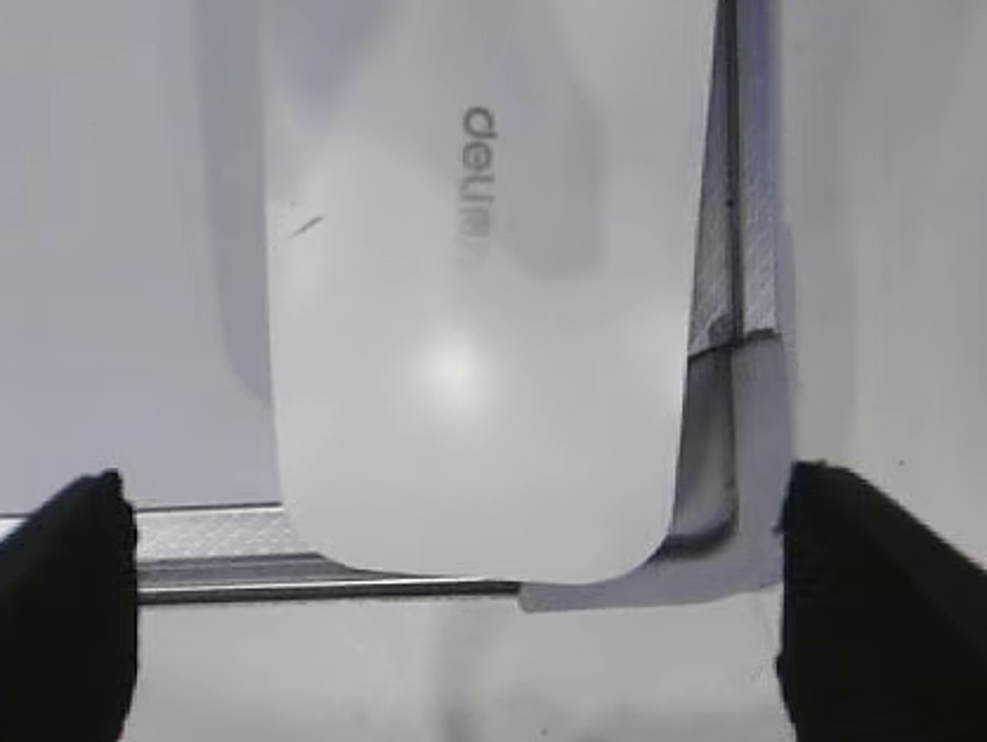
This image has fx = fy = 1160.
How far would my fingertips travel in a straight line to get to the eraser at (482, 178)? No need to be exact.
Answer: 6 centimetres
